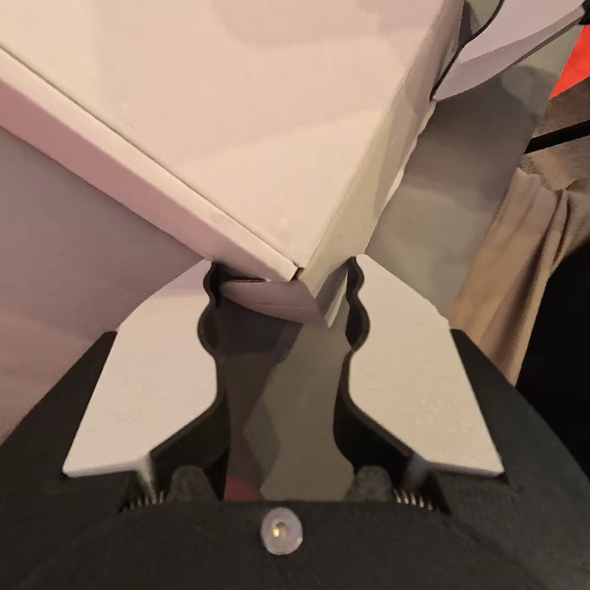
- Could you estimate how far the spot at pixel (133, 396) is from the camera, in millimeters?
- 72 mm
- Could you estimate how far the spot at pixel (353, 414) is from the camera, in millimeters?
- 71 mm
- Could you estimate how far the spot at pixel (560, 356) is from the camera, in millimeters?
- 218 mm
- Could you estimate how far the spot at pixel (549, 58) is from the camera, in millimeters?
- 253 mm
